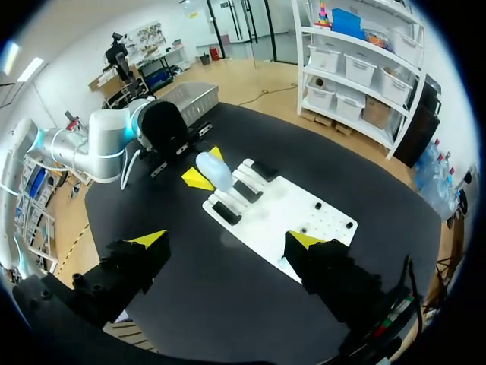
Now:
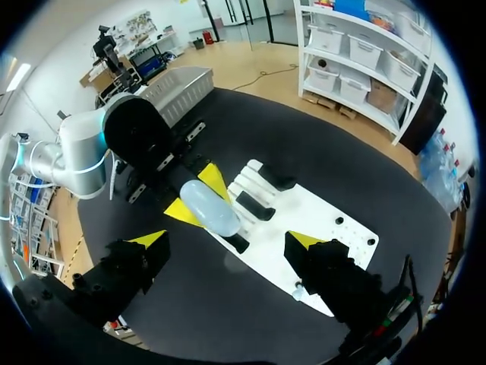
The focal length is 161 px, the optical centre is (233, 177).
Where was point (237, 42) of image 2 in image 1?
[241, 60]
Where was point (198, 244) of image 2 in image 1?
[199, 224]
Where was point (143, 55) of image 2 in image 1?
[151, 66]
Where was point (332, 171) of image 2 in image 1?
[313, 169]
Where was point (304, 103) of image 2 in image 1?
[302, 121]
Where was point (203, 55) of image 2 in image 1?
[208, 71]
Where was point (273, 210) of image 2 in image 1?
[261, 192]
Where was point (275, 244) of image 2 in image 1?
[264, 223]
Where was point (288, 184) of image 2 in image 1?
[274, 175]
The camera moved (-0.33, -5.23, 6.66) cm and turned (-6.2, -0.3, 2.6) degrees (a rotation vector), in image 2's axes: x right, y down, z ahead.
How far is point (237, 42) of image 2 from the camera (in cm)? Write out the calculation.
In image 1: (241, 60)
Lens distortion: too large to triangulate
Depth by eye: about 262.6 cm
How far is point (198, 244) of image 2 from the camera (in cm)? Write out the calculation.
In image 1: (199, 224)
Lens distortion: too large to triangulate
Depth by eye: about 26.0 cm
